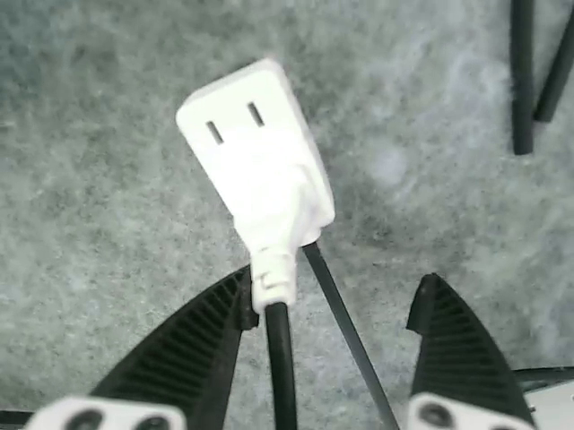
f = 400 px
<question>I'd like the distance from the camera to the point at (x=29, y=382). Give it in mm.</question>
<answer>184 mm.</answer>
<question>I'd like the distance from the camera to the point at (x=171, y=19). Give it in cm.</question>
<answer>Somewhere near 11.3 cm.</answer>
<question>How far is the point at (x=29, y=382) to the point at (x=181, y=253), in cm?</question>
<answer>It comes to 10.7 cm.</answer>
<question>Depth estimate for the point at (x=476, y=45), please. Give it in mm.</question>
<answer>The depth is 115 mm.</answer>
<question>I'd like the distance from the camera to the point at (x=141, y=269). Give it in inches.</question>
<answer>Roughly 6.0 in.</answer>
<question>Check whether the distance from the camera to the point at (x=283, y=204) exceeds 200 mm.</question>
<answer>No.</answer>
